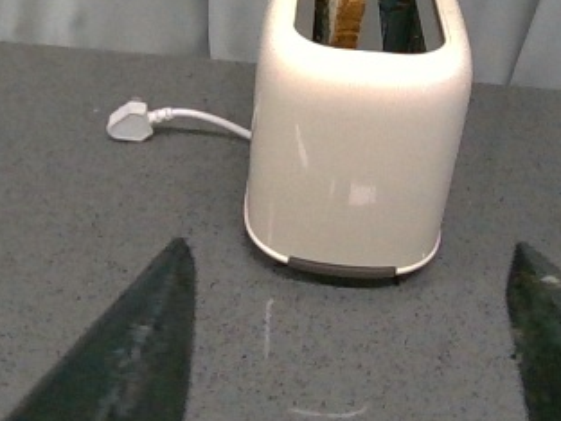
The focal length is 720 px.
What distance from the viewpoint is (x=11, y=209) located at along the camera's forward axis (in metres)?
0.530

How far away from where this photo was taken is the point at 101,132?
24.06 inches

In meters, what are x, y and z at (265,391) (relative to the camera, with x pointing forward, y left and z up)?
(0.422, 0.009, -0.102)

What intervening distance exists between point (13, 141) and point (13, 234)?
122mm

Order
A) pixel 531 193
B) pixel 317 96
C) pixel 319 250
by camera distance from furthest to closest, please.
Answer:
pixel 531 193 > pixel 319 250 > pixel 317 96

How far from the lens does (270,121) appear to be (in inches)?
16.74

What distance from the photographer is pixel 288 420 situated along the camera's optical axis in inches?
16.09

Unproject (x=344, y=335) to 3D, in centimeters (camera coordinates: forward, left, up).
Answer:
(45.5, -4.0, -7.6)

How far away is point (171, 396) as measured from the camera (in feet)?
0.295

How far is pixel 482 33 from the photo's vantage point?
2.245 ft

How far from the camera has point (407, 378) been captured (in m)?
0.435

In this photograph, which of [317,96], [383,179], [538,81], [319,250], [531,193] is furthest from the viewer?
[538,81]

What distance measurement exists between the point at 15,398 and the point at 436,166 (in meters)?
0.274

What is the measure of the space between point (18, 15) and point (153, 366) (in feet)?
2.385

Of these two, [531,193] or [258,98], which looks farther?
[531,193]

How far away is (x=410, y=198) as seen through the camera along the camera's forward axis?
0.441 metres

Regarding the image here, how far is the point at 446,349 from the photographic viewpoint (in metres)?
0.453

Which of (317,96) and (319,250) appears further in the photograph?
(319,250)

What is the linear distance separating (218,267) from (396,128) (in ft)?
0.536

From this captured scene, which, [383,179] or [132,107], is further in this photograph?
[132,107]

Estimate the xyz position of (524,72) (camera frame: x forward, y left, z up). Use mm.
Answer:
(701, -242, 136)

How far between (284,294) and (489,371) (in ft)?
0.442

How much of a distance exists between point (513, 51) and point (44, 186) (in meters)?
0.457
